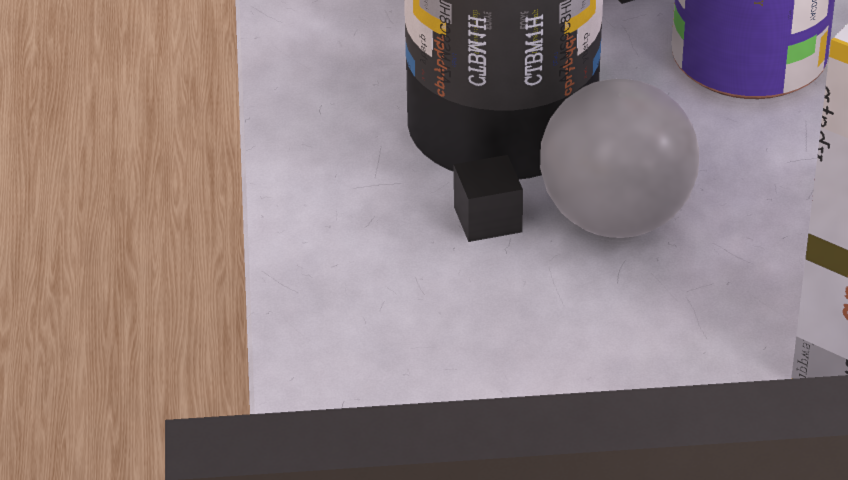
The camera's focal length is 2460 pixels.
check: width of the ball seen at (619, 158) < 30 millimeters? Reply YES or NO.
NO
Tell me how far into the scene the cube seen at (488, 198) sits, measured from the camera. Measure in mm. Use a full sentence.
The cube seen at (488, 198) lies at roughly 1059 millimeters from the camera.
